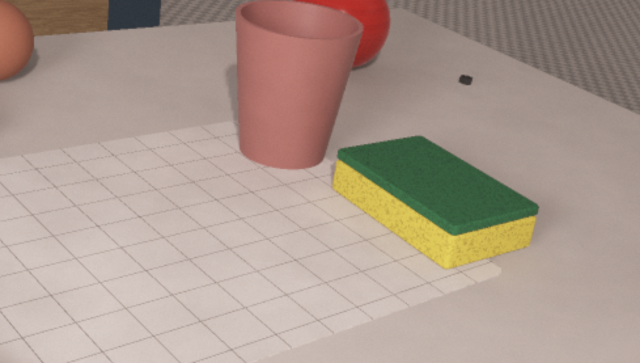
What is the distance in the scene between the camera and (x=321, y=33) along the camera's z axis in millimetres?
632

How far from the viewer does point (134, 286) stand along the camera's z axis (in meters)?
0.47

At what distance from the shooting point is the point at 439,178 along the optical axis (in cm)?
56.3

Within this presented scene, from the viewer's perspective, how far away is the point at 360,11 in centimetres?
75.2

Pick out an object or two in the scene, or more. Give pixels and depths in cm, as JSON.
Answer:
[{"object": "cup", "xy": [291, 79], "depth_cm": 57.7}, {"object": "sponge", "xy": [435, 199], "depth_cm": 53.7}]

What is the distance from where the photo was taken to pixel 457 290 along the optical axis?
0.51 meters

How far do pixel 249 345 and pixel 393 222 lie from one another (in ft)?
0.46

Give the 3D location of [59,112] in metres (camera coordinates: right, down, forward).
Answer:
(-0.166, -0.044, 0.643)

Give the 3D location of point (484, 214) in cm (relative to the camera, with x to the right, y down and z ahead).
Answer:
(8.7, 1.7, 53.0)

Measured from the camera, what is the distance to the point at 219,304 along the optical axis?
1.531 feet

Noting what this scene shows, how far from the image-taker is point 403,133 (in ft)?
2.27

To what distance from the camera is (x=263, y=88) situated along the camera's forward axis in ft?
1.92
